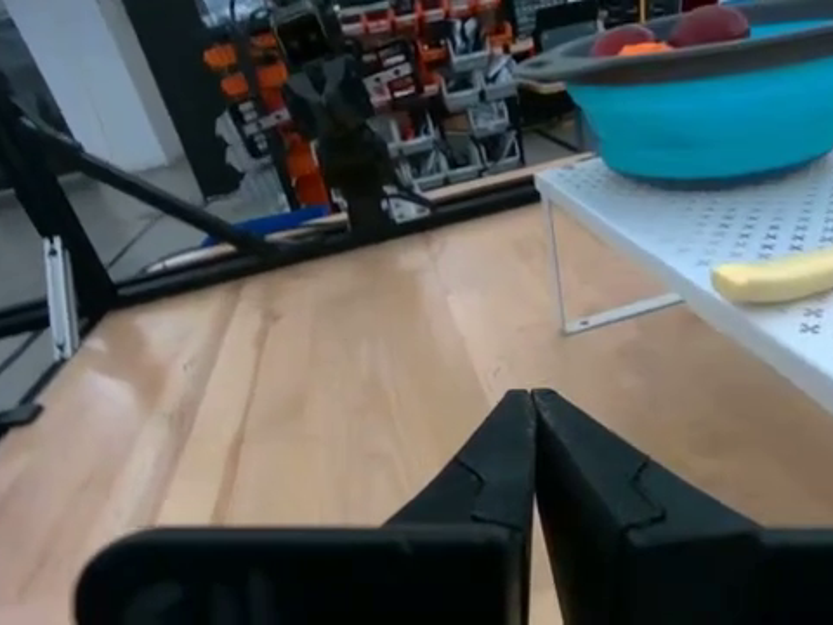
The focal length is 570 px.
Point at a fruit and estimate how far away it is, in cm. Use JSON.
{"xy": [630, 33], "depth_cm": 35.0}
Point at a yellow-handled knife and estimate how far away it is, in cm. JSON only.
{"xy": [788, 278], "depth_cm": 20.3}
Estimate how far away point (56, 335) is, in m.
0.642
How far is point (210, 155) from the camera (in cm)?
441.4
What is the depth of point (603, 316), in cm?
49.0
